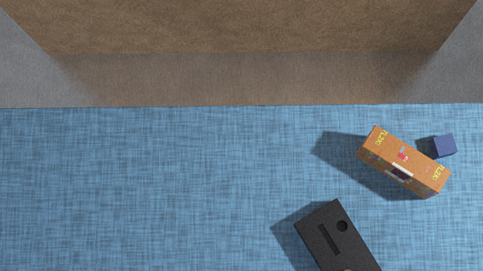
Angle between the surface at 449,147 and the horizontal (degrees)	1 degree
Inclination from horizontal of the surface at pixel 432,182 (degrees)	1 degree
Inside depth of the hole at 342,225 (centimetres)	1.9 cm
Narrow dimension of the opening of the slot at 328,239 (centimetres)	0.7 cm
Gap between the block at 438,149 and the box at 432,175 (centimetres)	2.0 cm
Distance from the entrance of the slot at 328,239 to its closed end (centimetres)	0.7 cm
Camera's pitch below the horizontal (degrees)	77 degrees
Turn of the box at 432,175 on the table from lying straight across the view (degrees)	33 degrees
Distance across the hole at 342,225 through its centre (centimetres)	1.4 cm
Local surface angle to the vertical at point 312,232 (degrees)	90 degrees
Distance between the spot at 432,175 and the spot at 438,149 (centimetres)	5.8 cm
